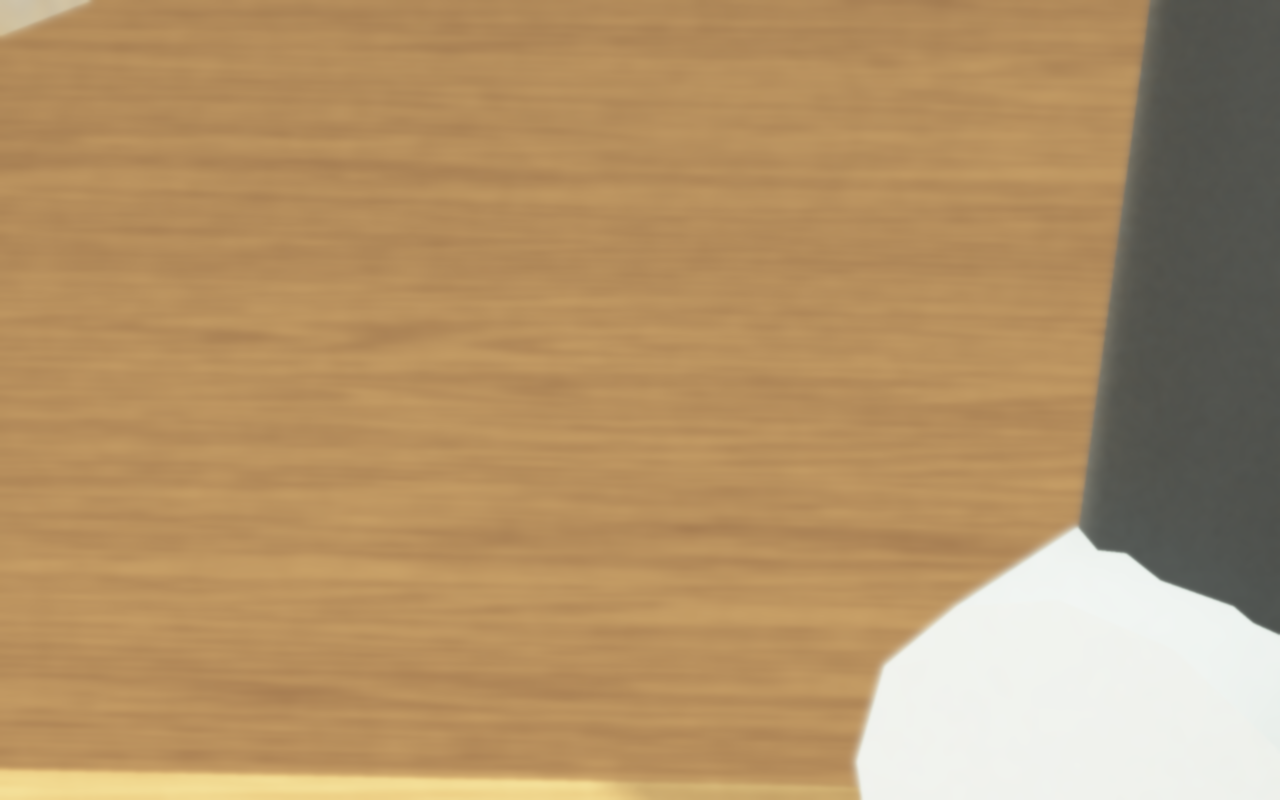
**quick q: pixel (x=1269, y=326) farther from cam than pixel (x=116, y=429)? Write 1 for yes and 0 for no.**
0

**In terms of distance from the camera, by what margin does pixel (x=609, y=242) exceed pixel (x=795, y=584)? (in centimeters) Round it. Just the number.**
37

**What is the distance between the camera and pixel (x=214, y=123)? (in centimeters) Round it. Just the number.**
268

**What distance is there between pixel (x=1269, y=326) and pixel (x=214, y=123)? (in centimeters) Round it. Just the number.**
225

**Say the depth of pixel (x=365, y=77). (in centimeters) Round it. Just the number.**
275

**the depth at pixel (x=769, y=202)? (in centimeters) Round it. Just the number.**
257

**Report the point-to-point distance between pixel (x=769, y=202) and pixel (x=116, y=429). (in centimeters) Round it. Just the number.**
50

